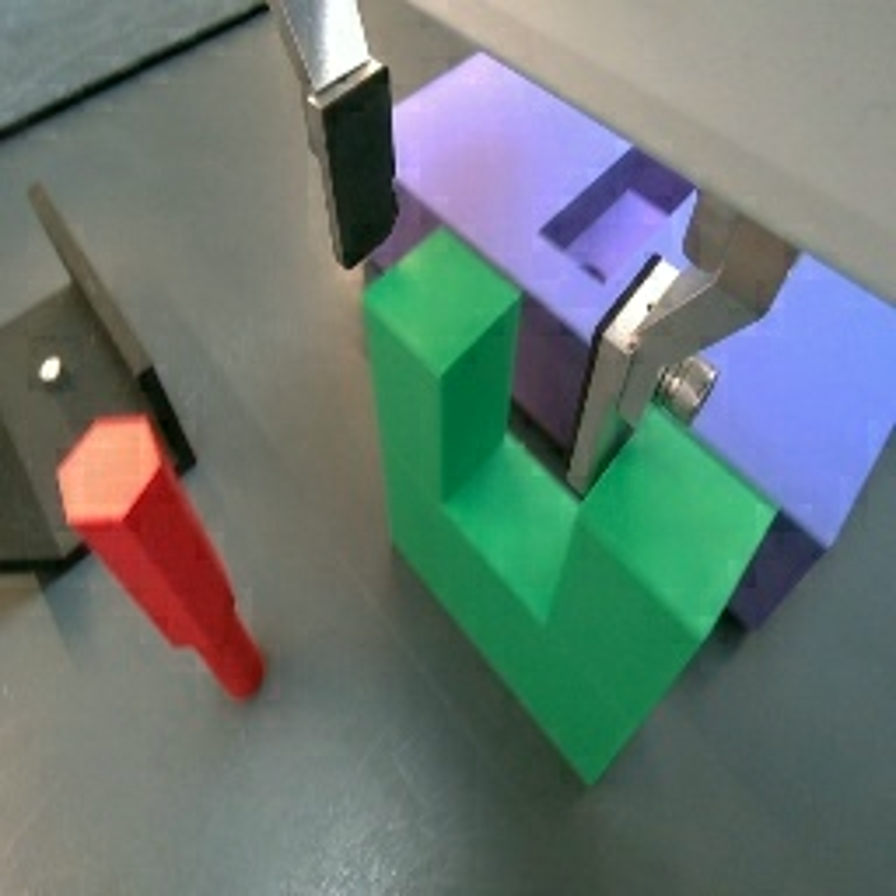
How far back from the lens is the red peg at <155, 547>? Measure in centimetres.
Approx. 13 centimetres.
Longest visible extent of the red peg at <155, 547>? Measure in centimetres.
Approx. 7 centimetres.
